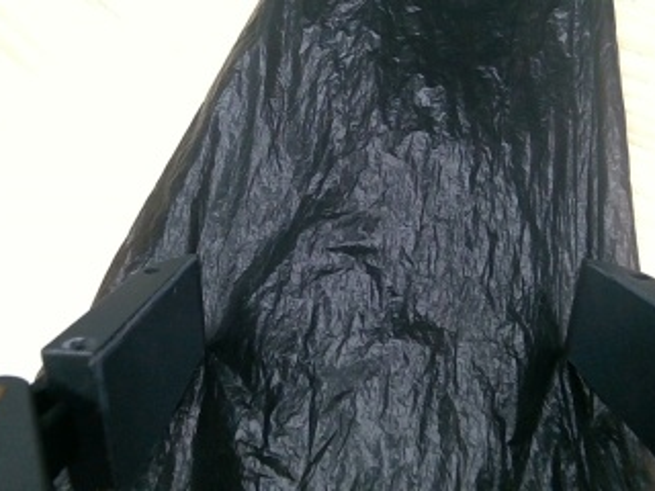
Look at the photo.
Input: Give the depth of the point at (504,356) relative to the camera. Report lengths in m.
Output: I'd say 0.087 metres.
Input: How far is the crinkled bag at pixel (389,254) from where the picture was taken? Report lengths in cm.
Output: It's 9.7 centimetres away.
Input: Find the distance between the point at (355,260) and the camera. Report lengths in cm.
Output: Roughly 9.7 centimetres.
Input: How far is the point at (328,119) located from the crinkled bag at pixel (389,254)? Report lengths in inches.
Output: approx 1.7 inches
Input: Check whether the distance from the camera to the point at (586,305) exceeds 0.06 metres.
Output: yes
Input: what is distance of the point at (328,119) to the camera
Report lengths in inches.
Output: 4.6 inches, roughly.
